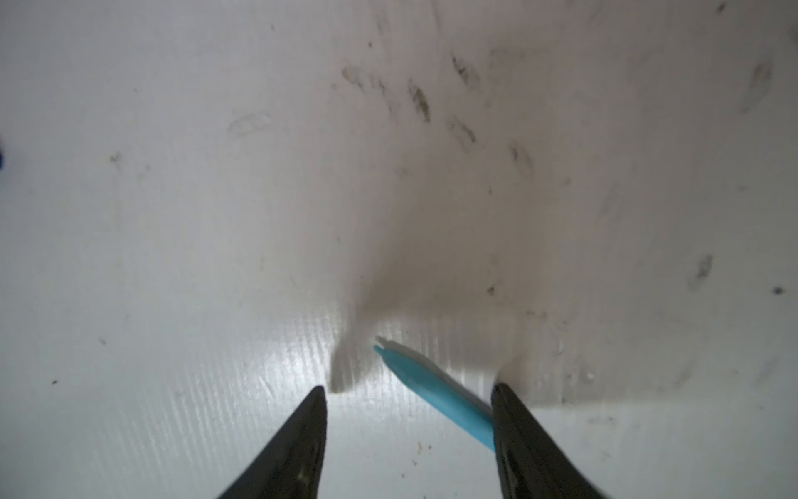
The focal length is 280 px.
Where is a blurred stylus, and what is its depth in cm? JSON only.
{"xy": [432, 397], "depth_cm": 9.3}
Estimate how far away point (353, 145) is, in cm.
7.8
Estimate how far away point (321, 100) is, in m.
0.075
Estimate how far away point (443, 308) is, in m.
0.087
